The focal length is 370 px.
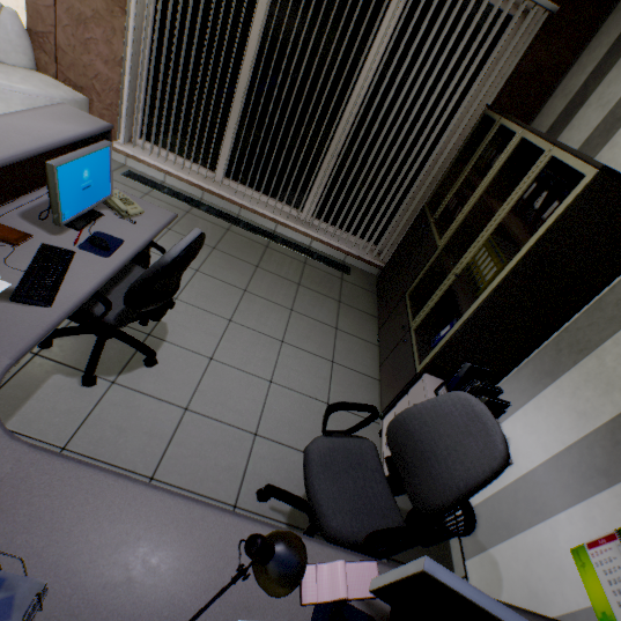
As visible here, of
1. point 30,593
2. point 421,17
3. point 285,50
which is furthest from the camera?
point 285,50

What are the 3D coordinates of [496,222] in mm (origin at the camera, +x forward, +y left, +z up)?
(2532, -1252, 589)

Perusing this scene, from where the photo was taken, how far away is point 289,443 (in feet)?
8.46

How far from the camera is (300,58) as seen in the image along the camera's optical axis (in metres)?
3.95

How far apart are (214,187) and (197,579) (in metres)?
4.23

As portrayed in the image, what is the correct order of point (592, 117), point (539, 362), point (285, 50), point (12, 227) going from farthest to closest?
1. point (285, 50)
2. point (592, 117)
3. point (539, 362)
4. point (12, 227)

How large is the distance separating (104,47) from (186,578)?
491cm

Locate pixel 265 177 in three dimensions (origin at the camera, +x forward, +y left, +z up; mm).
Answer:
(4705, 574, 1673)

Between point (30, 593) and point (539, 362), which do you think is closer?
point (30, 593)

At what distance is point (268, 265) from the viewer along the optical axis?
419cm

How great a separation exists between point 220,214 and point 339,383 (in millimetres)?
2666

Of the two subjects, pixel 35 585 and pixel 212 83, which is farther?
pixel 212 83

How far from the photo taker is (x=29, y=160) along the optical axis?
216 centimetres

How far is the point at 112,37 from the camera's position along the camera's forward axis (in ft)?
12.7

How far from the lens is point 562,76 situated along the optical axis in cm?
361

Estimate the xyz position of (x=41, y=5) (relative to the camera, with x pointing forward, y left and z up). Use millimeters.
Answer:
(3772, 2730, 3084)

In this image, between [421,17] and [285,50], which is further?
[285,50]

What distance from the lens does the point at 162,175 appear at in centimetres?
464

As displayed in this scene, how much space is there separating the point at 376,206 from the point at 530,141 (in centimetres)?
230

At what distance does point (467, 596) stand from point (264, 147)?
4.55m

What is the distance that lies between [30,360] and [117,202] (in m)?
1.14

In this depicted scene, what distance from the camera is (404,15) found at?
11.2 feet

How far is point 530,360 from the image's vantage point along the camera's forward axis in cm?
252
